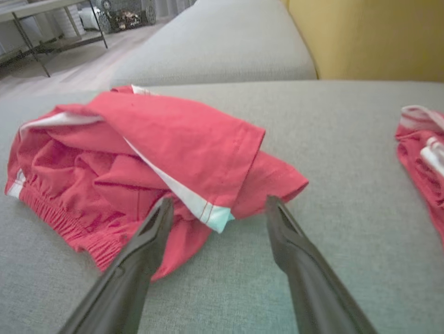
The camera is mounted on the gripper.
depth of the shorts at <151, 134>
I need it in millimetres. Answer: Estimated at 154 mm.
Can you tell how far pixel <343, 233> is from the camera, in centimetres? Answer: Depth: 17.1 cm.
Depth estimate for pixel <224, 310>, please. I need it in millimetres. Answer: Depth: 143 mm.
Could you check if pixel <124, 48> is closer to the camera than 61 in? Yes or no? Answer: No
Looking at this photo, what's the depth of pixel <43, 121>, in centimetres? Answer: Around 19.5 cm.
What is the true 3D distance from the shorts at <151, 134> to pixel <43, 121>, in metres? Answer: I'd say 0.116 m.
